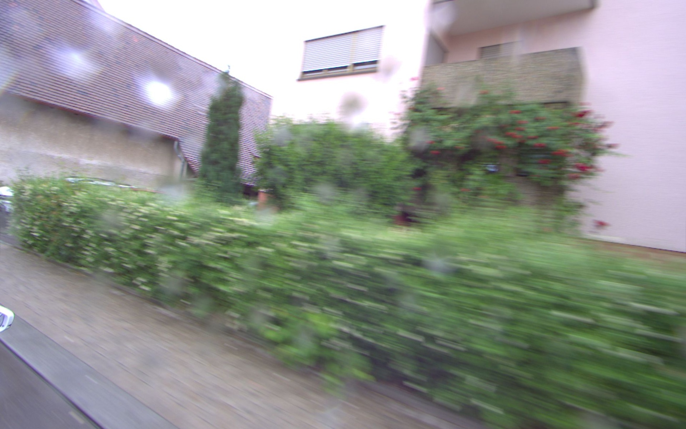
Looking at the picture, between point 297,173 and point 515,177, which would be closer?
point 297,173

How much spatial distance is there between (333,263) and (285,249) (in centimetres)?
54

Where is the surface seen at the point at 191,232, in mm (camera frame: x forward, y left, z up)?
(4094, 1778, -99)

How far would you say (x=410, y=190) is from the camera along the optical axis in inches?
339

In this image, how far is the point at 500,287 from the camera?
2386mm

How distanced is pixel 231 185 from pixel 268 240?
4.22 meters

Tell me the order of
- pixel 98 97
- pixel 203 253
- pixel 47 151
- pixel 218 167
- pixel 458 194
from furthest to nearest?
pixel 98 97 > pixel 47 151 > pixel 458 194 > pixel 218 167 > pixel 203 253

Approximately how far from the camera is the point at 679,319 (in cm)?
198

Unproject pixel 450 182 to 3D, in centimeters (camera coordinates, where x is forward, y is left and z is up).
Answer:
(862, -259, 99)

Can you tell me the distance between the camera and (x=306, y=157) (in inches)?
289

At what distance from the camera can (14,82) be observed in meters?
11.5

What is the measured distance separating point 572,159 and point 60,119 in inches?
657

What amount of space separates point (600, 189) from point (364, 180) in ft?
19.7

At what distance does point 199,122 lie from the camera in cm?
1797

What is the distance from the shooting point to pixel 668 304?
6.68ft

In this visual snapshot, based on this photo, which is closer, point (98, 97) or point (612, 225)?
point (612, 225)

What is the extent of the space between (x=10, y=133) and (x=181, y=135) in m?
5.87

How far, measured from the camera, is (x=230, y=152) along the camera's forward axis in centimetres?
734

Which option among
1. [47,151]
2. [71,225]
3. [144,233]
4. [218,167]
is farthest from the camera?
[47,151]

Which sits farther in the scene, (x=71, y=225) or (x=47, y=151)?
(x=47, y=151)

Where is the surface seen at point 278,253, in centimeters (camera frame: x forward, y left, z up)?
(344, 65, -28)

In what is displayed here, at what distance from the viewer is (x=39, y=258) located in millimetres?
6680

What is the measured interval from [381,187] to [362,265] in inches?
179
